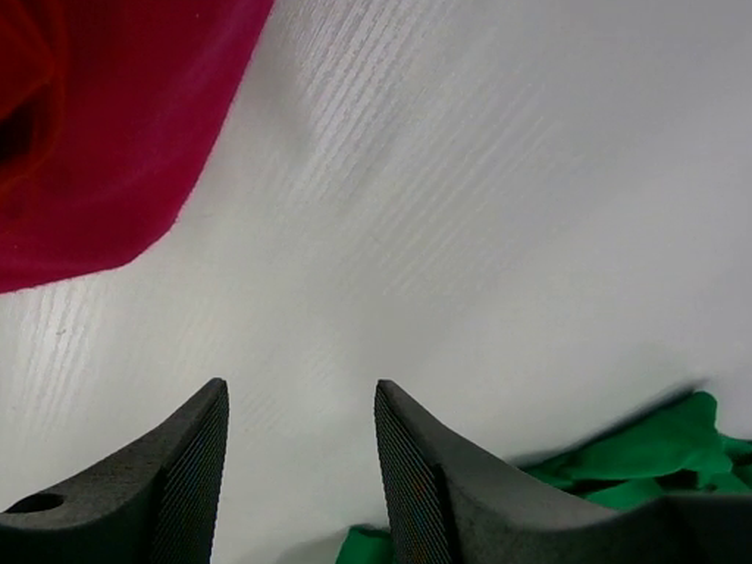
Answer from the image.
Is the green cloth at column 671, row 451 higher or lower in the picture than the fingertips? lower
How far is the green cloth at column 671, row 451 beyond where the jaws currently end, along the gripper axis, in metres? 0.065 m
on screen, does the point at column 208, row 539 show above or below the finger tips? below
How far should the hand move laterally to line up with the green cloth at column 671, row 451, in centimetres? 20.4 cm right
